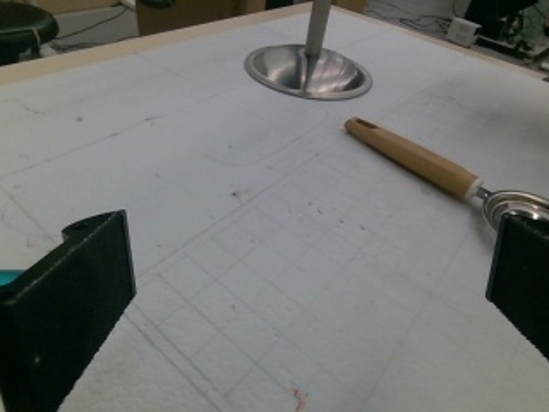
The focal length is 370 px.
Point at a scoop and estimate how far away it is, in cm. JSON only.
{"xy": [513, 201], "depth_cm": 27.0}
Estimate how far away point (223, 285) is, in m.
0.202
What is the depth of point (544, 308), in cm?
7.5
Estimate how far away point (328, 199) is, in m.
0.268
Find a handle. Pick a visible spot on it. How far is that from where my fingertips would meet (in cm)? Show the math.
Where the fingertips would meet: at (304, 230), depth ≈ 11.4 cm
Handle: at (431, 167), depth ≈ 29.2 cm
Forward = object depth - fingertip depth = 29.2 - 11.4 = 17.8 cm
Right of the fingertips ≈ 11.5 cm
Down from the fingertips ≈ -3.8 cm
Straight-line distance = √(forward² + right² + down²) = √(17.8² + 11.5² + (-3.8)²) = 21.5 cm
